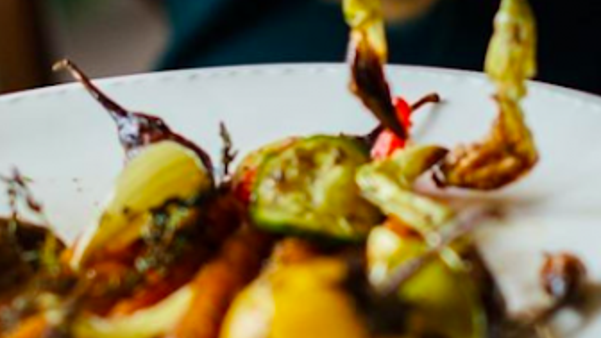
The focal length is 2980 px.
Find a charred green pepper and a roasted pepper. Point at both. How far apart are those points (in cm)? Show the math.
Charred green pepper: pixel (310, 188), depth ≈ 81.8 cm
Roasted pepper: pixel (507, 95), depth ≈ 86.0 cm
Offset in the image plane ≈ 5.7 cm
Depth offset = 86.0 - 81.8 = 4.2 cm
Straight-line distance = √(offset in the image plane² + depth offset²) = √(5.7² + 4.2²) = 7.1 cm
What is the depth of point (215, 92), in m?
0.94
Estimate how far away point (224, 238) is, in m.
0.81
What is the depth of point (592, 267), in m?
0.81
